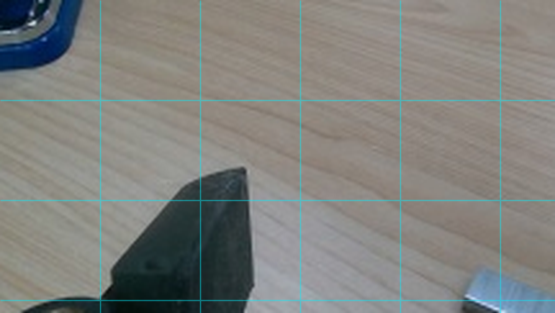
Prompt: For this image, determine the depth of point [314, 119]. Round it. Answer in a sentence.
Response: Its depth is about 23 cm.

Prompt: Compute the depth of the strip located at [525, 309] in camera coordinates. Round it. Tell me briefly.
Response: Roughly 15 cm from the viewpoint.

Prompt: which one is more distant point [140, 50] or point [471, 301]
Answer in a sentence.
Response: I'd go with point [140, 50].

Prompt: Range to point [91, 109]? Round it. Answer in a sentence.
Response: It's about 25 cm away.

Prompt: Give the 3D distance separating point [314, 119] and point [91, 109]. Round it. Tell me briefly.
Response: roughly 9 cm

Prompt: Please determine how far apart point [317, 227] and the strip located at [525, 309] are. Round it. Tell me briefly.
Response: ~7 cm

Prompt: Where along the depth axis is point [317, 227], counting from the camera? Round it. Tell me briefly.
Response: About 19 cm.

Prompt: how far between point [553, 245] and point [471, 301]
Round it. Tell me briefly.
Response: Best guess: 4 cm.

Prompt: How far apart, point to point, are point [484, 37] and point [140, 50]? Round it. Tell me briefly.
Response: Roughly 16 cm.

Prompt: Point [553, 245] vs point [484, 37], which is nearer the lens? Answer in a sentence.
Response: It looks like point [553, 245] is nearer.

